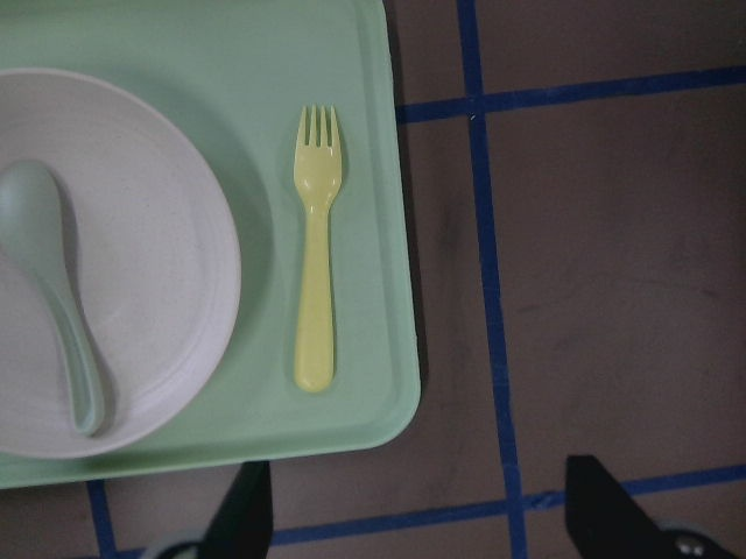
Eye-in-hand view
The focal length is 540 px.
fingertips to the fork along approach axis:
0.147 meters
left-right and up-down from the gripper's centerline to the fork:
0.045 meters left, then 0.060 meters up
